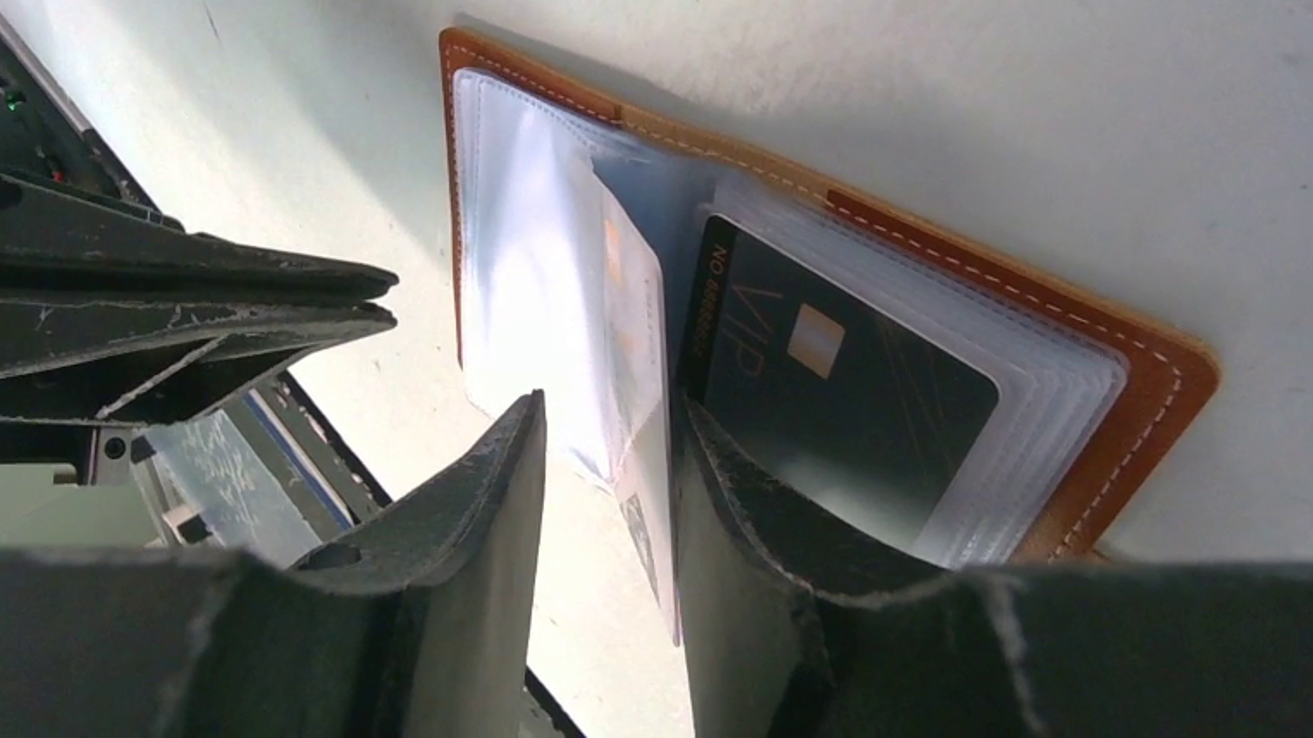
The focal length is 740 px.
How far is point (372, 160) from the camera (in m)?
0.223
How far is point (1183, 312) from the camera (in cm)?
9.5
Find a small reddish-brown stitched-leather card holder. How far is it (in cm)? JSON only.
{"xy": [1167, 363], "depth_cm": 9.7}
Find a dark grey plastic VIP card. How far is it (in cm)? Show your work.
Location: (847, 403)
Edge pixels: (691, 311), (956, 471)
Size in the image = sqrt((956 - 691)**2 + (471 - 311)**2) = 310 px
Physical size ~ 5.0 cm
Depth = focal length * physical size / size in the image = 740 * 5.0 / 310 = 11.9 cm
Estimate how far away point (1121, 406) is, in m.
0.103
